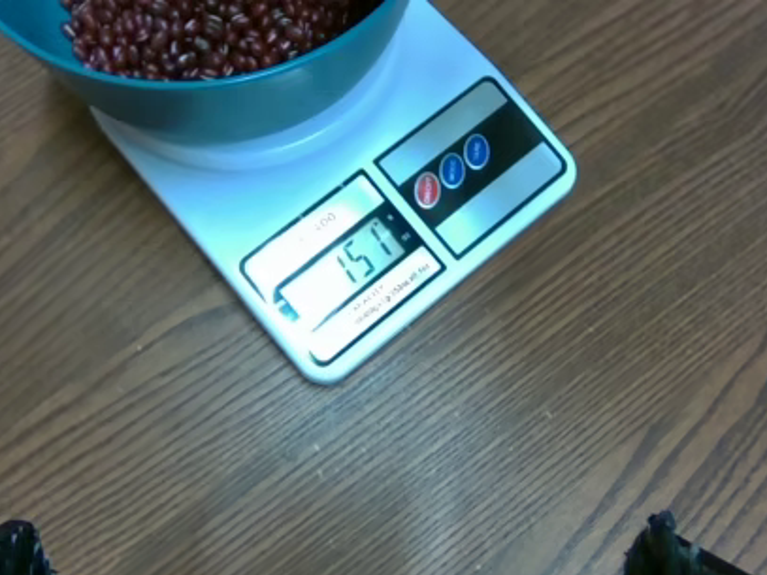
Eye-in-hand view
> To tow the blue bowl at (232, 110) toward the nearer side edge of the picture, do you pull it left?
yes
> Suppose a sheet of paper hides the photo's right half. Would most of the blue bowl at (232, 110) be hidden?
no
